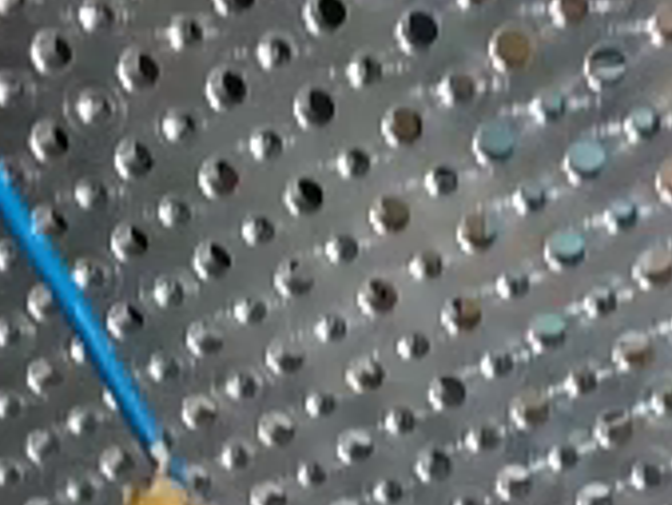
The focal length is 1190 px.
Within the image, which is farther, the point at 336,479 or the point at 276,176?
the point at 336,479

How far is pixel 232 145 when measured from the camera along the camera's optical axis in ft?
0.901

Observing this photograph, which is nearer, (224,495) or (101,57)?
(101,57)

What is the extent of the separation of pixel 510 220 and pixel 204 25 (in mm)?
79

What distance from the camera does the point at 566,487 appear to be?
0.929 feet

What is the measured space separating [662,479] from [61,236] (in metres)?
0.154

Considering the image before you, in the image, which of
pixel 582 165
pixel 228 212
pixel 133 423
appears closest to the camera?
pixel 582 165

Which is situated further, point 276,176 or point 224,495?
point 224,495

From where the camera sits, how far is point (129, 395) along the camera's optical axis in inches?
11.80

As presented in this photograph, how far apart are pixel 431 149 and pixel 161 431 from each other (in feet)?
0.333

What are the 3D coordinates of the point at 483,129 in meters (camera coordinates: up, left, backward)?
(0.027, -0.032, -0.261)

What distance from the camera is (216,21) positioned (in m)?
0.266

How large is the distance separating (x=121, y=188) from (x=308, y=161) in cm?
4.6

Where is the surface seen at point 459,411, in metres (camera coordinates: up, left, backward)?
(-0.038, -0.029, -0.283)

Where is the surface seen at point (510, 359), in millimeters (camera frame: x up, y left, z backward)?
(-25, -41, -276)

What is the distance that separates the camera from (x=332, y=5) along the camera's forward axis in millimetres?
262

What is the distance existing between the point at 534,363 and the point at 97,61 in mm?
120

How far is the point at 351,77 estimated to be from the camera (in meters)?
0.264

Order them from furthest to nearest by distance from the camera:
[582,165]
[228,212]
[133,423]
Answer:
[133,423] > [228,212] > [582,165]

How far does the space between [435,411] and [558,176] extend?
0.212ft

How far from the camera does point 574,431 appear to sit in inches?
10.94

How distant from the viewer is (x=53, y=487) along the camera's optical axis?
0.315 m

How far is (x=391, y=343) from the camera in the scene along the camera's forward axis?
0.923ft
